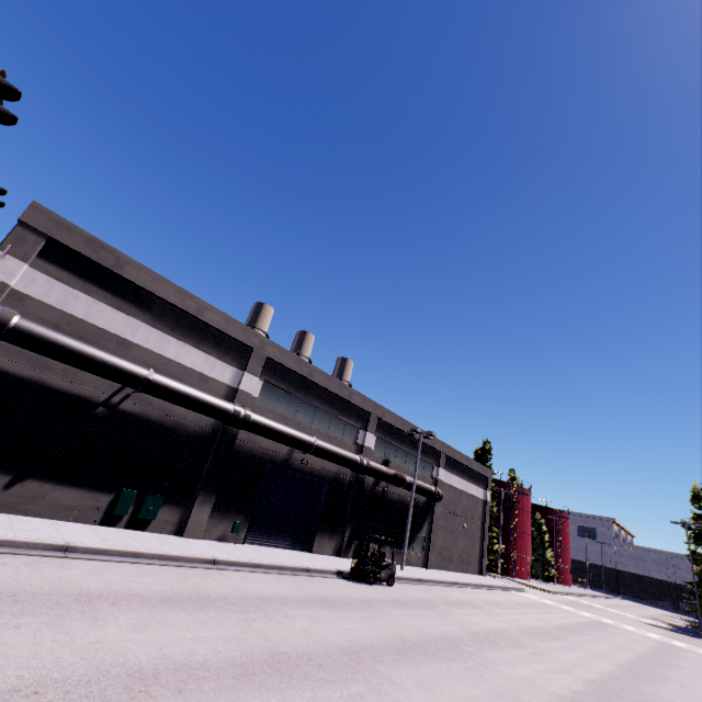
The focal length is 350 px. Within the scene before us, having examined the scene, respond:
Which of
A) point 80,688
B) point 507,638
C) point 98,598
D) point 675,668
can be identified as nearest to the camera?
point 80,688

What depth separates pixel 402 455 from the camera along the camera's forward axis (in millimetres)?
29875

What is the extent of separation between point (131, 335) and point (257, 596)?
12.1 meters

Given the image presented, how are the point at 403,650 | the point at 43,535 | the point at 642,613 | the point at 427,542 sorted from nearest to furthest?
the point at 403,650
the point at 43,535
the point at 427,542
the point at 642,613

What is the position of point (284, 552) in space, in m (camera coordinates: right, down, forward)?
(-3.70, 11.24, 19.59)

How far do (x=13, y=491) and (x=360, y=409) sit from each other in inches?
749

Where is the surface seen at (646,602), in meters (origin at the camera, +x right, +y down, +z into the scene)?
(62.85, 53.52, 74.62)

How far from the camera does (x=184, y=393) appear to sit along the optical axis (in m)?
16.0

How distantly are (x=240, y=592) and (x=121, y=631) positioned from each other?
196 inches

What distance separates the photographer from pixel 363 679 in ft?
24.1

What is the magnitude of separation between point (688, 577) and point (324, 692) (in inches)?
4131

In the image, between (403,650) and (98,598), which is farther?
(403,650)

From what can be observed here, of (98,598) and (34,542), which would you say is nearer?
(98,598)

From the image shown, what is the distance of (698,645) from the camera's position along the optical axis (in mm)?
26734

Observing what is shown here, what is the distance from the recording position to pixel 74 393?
46.9 feet

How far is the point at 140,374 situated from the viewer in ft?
48.6

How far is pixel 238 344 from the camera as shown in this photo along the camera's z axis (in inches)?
785

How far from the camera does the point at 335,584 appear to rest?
16000 mm

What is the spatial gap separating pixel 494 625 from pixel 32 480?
783 inches

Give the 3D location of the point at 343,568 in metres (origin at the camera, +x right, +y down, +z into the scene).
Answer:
(-0.39, 11.82, 19.06)

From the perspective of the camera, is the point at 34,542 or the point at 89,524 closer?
the point at 34,542

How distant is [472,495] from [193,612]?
34.9 meters

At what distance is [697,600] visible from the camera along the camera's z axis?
35062 mm
